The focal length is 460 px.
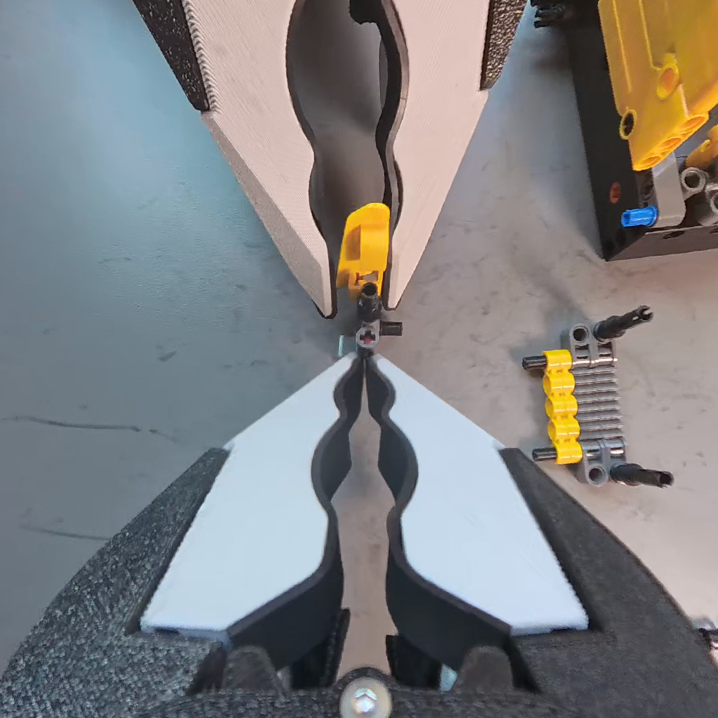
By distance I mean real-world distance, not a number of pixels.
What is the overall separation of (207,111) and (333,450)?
0.270ft

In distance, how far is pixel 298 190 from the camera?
0.409ft

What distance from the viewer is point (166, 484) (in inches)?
6.22

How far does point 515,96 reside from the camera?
182mm

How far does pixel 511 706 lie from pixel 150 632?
1.85 inches

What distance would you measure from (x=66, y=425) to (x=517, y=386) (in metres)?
0.158

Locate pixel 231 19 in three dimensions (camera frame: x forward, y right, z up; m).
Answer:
(0.105, -0.026, 0.069)

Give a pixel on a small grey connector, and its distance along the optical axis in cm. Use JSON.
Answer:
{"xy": [367, 337], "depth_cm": 15.0}

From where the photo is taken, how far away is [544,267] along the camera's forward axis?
0.172 metres

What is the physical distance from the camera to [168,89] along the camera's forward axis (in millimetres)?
181

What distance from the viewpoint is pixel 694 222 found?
148 millimetres

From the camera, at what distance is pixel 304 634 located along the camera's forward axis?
6.8cm

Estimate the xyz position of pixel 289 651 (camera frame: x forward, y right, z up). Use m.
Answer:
(0.067, -0.011, -0.045)

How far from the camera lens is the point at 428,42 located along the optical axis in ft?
0.367
